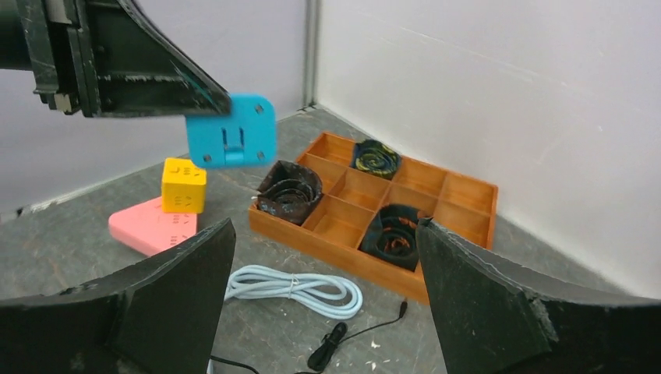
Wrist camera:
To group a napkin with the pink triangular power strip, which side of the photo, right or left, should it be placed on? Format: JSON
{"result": "left"}
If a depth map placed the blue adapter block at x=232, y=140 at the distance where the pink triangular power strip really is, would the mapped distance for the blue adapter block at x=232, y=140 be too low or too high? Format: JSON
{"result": "too high"}
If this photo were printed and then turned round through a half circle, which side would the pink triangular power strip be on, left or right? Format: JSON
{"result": "right"}
